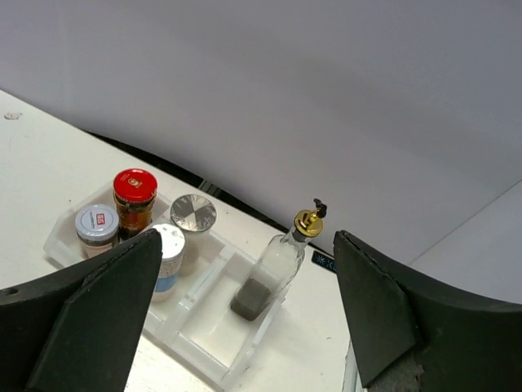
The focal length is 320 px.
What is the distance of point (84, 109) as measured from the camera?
71.3cm

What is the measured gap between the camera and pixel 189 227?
0.46 metres

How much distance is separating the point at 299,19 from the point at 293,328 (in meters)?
0.51

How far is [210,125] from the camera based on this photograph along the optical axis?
63.7 centimetres

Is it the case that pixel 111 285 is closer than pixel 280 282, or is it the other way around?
pixel 111 285

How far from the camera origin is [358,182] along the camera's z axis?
0.59 meters

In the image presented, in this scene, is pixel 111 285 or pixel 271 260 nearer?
pixel 111 285

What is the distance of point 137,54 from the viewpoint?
0.58 meters

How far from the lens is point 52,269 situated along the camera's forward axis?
51.4 cm

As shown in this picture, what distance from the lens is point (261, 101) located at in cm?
56.0

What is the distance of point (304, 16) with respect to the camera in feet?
1.47

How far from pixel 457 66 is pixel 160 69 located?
1.589 ft

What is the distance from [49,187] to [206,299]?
14.49 inches

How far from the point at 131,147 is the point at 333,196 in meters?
0.48

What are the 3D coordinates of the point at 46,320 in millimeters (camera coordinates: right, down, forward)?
(-47, 26, 69)

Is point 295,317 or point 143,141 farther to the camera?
point 143,141

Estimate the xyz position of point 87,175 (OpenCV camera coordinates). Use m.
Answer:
(-0.354, -0.052, 0.647)

